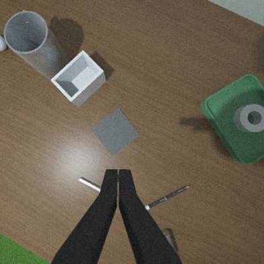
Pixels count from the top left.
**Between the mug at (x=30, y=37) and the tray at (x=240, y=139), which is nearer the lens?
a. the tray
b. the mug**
b.

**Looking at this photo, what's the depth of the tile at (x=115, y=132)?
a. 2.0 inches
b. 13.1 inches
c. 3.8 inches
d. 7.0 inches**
b.

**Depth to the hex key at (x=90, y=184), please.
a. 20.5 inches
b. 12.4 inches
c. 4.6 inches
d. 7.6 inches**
b.

